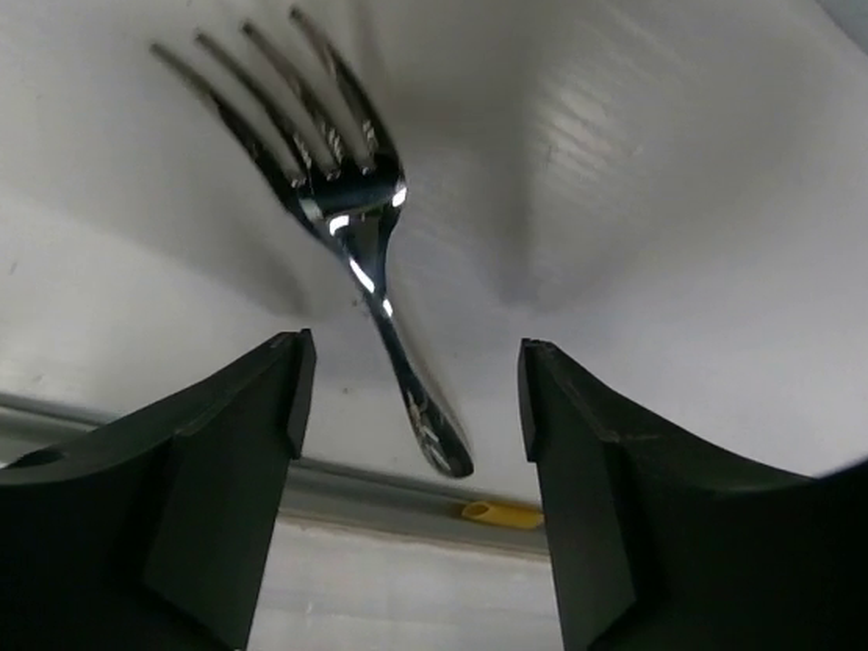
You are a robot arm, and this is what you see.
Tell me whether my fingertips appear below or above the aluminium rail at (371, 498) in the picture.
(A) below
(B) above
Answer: B
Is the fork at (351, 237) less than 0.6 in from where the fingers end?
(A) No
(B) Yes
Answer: A
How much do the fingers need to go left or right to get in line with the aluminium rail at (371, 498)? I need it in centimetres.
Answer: Left: 2.0 cm.
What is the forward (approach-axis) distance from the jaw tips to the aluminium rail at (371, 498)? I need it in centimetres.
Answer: 0.8 cm.
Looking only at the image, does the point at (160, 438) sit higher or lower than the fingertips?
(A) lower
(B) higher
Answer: A
